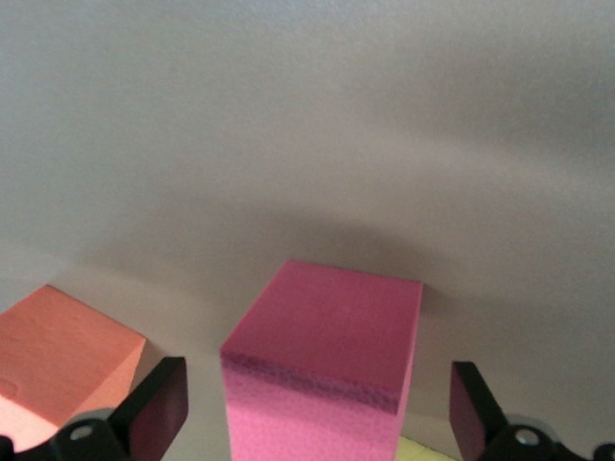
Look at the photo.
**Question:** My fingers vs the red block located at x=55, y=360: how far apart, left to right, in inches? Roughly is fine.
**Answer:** left 5 inches

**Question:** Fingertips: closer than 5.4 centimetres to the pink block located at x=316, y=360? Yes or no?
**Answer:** yes

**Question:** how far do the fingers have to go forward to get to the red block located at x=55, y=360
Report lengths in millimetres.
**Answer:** 43 millimetres

